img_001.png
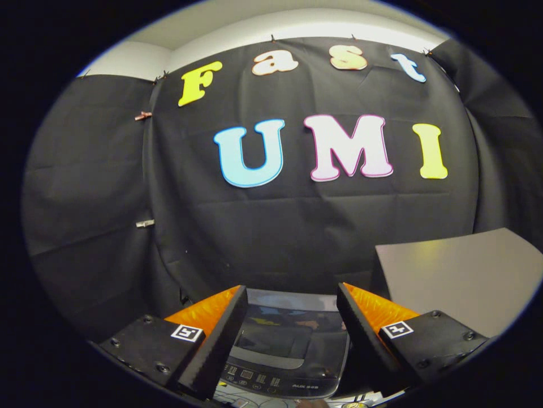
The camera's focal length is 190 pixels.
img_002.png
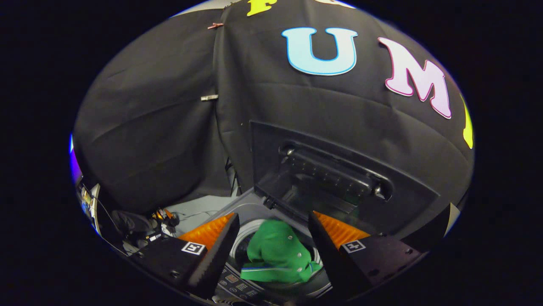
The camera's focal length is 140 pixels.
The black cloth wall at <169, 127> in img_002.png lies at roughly 63.4cm from the camera.
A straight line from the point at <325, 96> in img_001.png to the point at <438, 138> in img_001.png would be 57.9cm long.
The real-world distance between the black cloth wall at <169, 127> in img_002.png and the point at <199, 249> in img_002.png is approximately 85.9cm.
